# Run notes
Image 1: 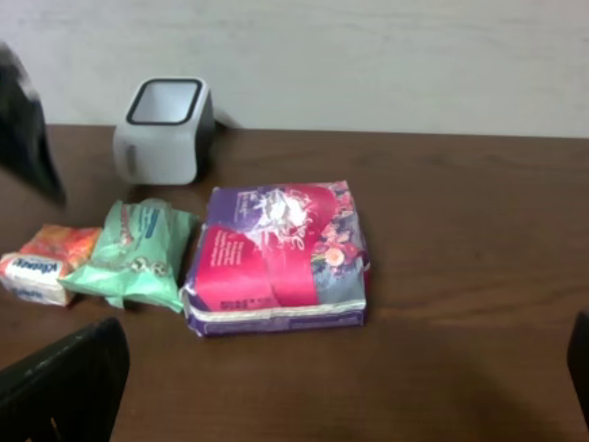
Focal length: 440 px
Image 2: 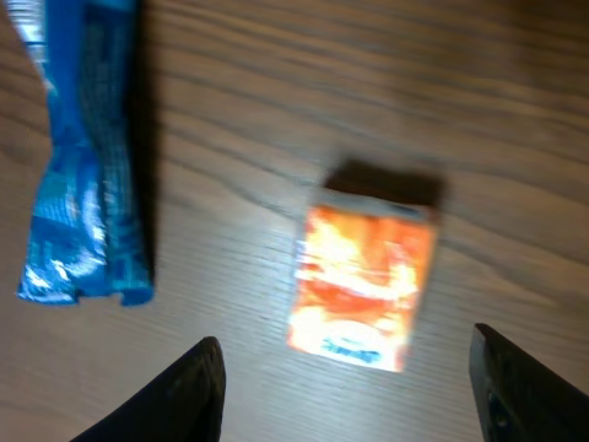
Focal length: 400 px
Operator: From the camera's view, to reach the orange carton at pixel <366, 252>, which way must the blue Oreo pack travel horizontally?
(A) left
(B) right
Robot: B
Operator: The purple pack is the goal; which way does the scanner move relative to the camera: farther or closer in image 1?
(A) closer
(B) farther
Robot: A
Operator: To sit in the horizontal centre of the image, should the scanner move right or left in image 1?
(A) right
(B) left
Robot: A
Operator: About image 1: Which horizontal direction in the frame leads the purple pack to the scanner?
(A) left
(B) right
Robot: A
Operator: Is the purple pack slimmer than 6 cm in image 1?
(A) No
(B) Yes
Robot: A
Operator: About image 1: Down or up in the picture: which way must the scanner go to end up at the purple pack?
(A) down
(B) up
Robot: A
